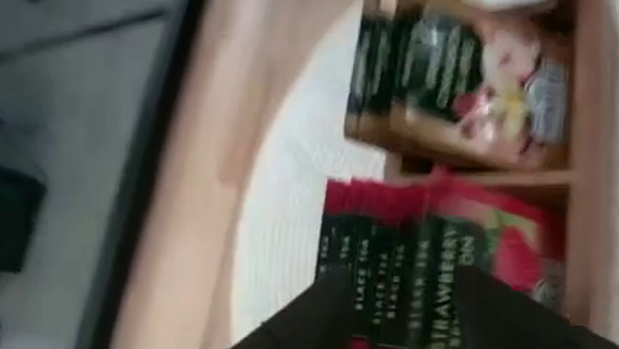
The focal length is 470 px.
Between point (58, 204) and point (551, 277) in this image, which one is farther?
point (58, 204)

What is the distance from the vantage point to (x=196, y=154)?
37.5 cm

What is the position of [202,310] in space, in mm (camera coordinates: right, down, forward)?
(-71, 91, 319)

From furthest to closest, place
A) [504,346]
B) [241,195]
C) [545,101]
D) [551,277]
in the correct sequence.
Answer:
1. [241,195]
2. [545,101]
3. [551,277]
4. [504,346]

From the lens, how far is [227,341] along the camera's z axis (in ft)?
0.97

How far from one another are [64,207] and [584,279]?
2.53m

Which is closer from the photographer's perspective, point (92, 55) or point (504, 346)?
point (504, 346)

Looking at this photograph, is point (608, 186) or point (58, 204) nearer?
point (608, 186)

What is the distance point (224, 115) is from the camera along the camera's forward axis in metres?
0.37

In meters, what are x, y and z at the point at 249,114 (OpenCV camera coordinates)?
(-0.042, -0.043, 0.350)

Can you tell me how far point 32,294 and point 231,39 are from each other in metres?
2.34

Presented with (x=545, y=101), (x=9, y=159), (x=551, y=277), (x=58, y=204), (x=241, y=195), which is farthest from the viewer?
(x=9, y=159)

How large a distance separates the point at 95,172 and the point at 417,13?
233.4 centimetres

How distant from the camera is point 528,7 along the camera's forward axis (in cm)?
17.7

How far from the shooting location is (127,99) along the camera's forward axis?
7.543 ft

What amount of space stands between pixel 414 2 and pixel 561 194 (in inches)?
3.40

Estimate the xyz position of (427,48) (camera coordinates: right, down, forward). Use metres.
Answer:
(0.042, -0.045, 0.167)

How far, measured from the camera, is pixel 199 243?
0.34 metres

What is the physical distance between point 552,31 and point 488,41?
2.9 centimetres

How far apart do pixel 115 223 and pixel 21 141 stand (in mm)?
2912

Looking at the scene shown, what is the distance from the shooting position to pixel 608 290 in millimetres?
171

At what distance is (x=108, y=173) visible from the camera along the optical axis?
219.8 centimetres

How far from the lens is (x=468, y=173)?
16.7cm
